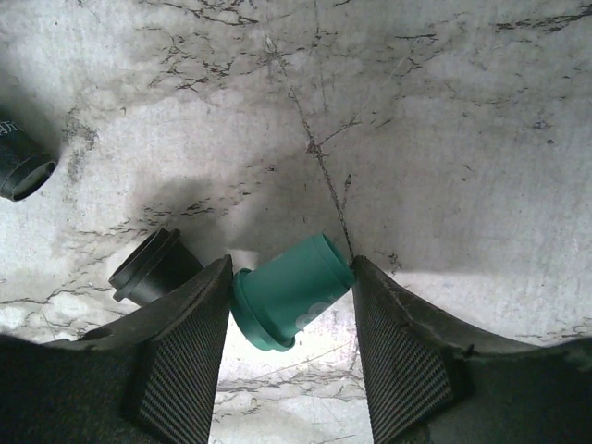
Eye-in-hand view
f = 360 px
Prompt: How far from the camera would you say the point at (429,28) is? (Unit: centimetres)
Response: about 12.4 cm

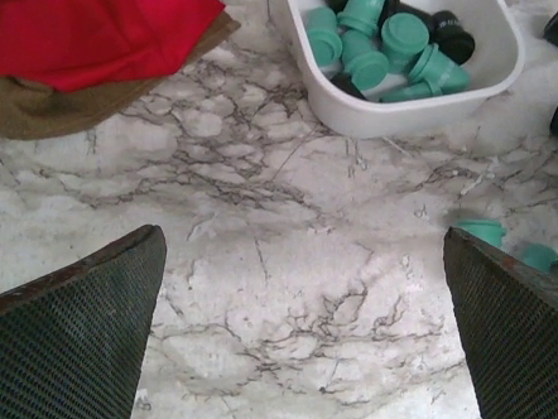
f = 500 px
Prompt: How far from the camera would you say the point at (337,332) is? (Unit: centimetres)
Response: about 32.3 cm

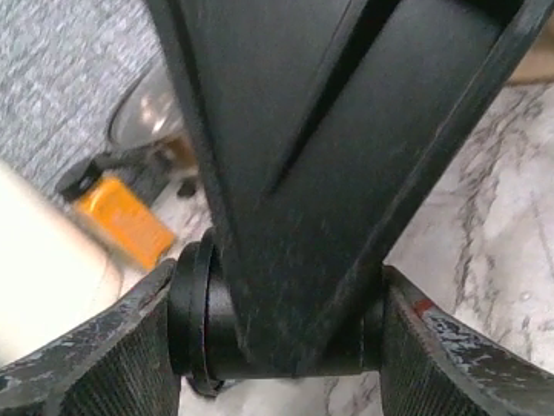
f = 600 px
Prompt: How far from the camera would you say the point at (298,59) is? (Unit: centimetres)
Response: about 10.0 cm

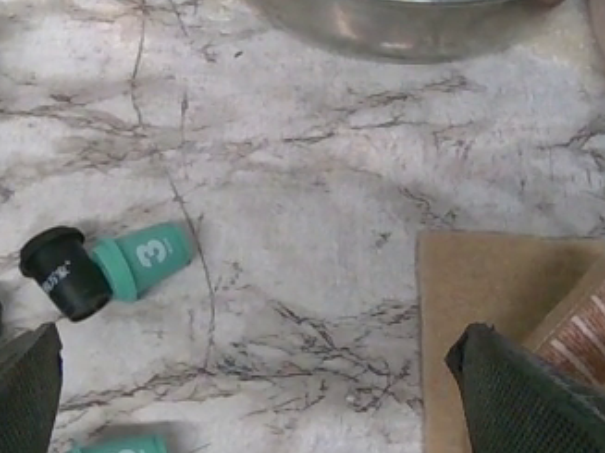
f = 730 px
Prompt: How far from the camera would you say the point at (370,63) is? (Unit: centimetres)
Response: about 47.3 cm

